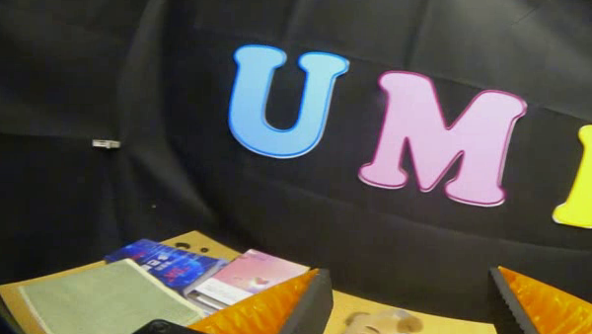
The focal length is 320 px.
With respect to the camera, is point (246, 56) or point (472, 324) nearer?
point (472, 324)

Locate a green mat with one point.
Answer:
[98, 310]

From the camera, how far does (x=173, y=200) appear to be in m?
1.157

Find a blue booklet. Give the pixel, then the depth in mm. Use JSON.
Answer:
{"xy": [166, 262], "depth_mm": 719}

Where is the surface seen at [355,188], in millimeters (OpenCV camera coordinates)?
(146, 61, 797)

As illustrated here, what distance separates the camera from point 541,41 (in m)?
0.554

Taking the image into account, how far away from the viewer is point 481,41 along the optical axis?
62.0 cm

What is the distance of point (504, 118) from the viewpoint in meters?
0.618

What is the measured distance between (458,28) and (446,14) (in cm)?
5.3

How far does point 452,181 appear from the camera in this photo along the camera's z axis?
0.690 m

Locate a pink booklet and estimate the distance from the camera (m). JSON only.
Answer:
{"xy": [250, 273], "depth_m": 0.666}

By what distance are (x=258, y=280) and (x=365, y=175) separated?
383mm

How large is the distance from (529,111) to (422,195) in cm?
34.9

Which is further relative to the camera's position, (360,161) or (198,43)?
(198,43)

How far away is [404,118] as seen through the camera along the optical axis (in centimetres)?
72.4

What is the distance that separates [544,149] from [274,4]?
2.863ft

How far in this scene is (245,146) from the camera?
0.934 m

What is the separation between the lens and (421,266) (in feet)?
2.448

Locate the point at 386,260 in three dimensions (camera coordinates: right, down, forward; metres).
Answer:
(0.216, 0.280, 0.786)
